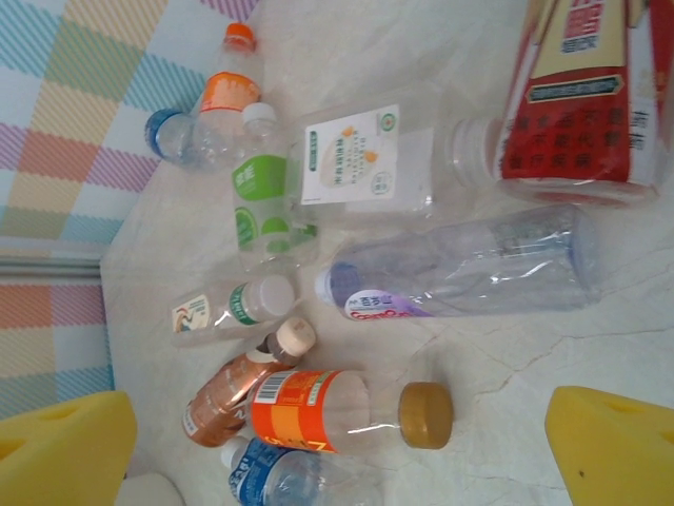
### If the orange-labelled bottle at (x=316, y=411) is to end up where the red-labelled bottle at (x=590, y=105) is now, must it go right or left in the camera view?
right

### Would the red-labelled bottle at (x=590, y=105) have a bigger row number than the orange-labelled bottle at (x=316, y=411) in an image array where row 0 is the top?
no

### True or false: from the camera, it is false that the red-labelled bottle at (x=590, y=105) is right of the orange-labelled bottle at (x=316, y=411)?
false

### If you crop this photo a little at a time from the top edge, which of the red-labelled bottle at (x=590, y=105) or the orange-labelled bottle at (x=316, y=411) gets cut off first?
the red-labelled bottle

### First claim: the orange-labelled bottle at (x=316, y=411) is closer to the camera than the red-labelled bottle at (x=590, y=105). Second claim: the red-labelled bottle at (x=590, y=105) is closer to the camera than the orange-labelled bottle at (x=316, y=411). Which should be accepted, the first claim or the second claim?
the second claim

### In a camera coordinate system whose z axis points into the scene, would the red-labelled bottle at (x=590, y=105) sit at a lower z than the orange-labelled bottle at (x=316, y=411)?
yes

